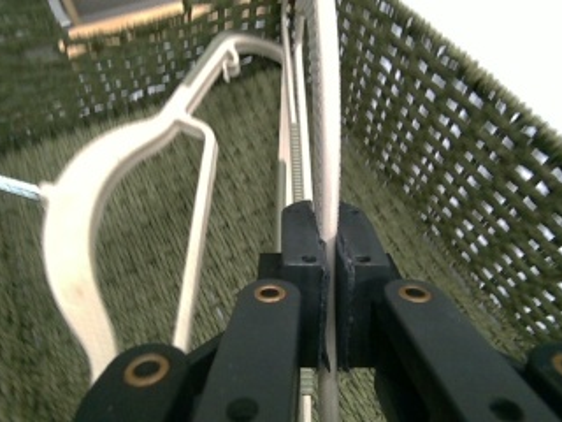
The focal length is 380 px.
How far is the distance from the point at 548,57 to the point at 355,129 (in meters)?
0.253

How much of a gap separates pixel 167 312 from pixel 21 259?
104 millimetres

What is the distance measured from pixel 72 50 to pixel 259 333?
0.271 meters

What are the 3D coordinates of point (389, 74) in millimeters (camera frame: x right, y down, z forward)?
(67, -84, 235)

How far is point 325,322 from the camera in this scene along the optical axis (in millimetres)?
87

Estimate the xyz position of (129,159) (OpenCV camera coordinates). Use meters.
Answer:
(-0.079, -0.027, 0.198)

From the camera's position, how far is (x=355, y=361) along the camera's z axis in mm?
83

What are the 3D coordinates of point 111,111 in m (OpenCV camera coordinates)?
(-0.136, -0.079, 0.304)

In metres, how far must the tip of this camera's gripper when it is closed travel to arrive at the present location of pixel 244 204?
0.163

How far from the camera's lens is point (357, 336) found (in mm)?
82

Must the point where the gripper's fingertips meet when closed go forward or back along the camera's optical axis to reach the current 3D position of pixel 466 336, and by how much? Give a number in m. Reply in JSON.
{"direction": "back", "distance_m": 0.053}

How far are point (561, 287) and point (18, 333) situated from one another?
0.949ft

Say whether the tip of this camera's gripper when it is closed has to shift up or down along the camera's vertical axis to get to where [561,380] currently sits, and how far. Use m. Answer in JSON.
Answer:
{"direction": "down", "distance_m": 0.017}

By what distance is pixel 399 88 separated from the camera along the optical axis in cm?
23.2

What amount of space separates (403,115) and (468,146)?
0.050 metres

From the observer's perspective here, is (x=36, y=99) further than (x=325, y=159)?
Yes

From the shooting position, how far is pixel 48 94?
0.272 metres

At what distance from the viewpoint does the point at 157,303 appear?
0.234m

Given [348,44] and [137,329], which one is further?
[348,44]

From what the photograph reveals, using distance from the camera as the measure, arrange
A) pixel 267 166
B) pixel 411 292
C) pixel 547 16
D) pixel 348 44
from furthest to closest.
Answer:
pixel 547 16, pixel 267 166, pixel 348 44, pixel 411 292

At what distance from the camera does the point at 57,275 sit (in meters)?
0.159

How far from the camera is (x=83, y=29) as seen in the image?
253mm

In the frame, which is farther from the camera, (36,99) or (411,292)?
(36,99)

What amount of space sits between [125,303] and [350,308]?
19.2 centimetres

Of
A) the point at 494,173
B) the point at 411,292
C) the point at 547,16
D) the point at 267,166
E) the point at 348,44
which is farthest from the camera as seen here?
the point at 547,16

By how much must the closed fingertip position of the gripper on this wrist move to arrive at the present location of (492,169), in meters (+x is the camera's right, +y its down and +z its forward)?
(0.099, -0.029, 0.081)

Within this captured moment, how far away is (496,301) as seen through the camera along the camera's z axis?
23.3 centimetres
